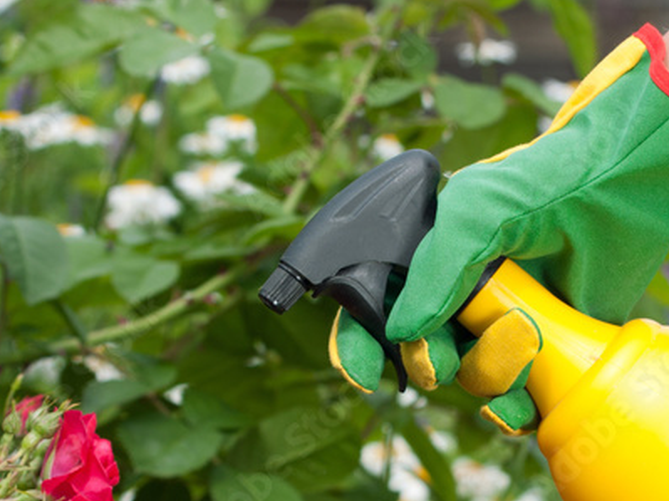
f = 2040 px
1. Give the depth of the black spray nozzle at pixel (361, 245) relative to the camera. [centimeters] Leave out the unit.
87.2
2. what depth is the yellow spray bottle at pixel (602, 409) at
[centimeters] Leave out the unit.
88.2
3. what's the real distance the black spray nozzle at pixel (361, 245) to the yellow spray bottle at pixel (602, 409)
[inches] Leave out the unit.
4.9
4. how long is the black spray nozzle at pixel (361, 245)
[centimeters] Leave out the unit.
9.3
